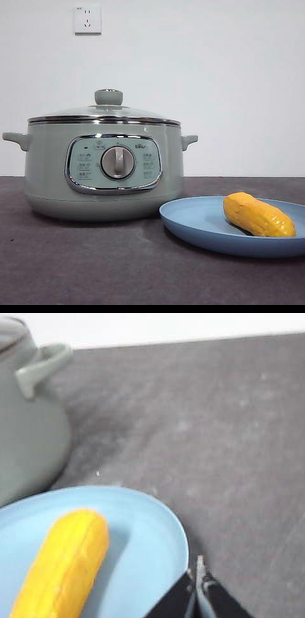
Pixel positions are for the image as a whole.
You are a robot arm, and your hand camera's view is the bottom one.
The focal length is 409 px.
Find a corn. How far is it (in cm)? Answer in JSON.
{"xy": [57, 580], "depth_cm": 25.3}
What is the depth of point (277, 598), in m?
0.27
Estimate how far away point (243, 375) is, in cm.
58.3
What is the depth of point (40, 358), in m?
0.37
